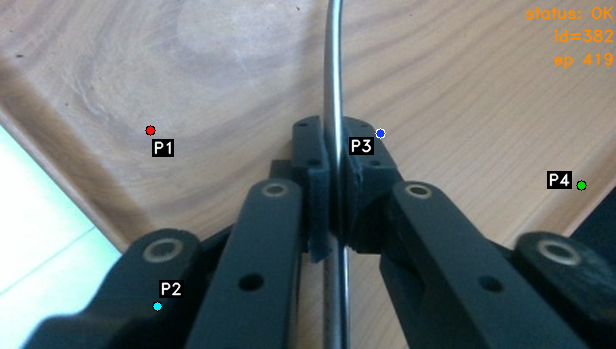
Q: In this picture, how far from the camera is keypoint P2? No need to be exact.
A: Around 5 cm.
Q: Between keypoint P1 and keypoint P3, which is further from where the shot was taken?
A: Keypoint P3.
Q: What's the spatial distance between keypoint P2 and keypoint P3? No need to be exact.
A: Around 9 cm.
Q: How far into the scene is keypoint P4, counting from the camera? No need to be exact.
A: Around 14 cm.
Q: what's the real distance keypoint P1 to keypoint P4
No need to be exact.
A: Around 18 cm.
